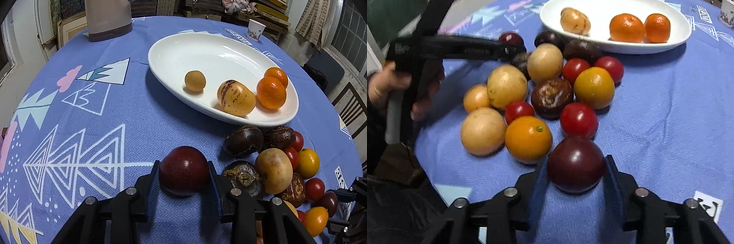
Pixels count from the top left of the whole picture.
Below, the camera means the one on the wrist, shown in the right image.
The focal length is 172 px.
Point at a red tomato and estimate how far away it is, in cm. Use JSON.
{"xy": [579, 120], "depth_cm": 13.0}
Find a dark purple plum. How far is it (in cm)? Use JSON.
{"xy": [576, 164], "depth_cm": 9.9}
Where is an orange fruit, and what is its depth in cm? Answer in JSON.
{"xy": [528, 139], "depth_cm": 11.8}
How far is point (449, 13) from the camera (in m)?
0.839
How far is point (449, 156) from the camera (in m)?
0.144
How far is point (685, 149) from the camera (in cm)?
13.3
